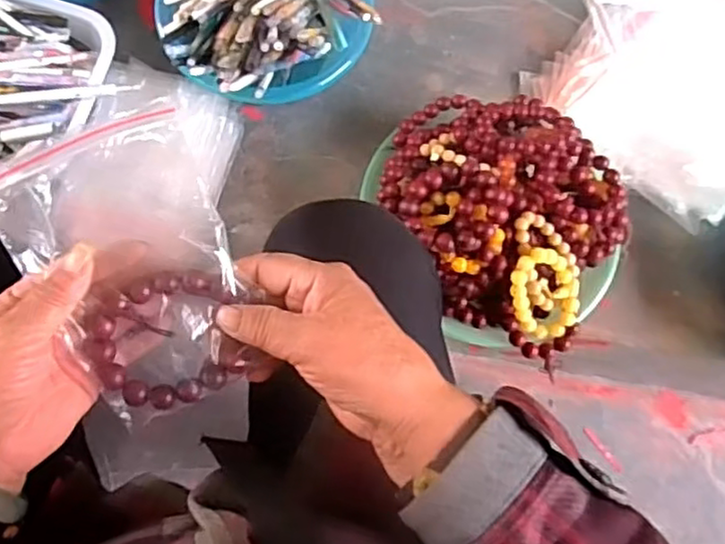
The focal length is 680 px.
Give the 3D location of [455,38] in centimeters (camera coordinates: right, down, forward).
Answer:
(10.5, -27.3, 79.3)

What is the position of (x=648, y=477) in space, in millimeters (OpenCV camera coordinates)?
(334, 241, 913)

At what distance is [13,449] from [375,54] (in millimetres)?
586

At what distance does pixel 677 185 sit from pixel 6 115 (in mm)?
687

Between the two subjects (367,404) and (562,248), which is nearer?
(367,404)

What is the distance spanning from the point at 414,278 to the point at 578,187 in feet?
0.774

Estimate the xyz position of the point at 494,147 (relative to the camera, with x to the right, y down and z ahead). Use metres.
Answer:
(0.113, -0.113, 0.620)

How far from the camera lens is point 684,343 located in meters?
0.758

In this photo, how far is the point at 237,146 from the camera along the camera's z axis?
0.704m

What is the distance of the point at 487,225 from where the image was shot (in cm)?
58.7

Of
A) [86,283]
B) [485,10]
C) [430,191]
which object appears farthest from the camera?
[485,10]

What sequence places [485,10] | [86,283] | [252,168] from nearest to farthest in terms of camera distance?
[86,283]
[252,168]
[485,10]

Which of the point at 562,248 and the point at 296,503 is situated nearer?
the point at 296,503

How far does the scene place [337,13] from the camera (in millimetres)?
707

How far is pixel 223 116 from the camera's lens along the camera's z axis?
694 mm

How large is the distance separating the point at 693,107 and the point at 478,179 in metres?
0.323

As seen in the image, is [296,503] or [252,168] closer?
[296,503]

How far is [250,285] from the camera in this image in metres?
0.365

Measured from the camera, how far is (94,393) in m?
0.364

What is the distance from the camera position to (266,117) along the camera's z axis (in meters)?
0.723

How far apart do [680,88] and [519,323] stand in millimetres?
354

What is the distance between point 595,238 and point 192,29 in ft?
1.423

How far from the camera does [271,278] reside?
36.4 cm
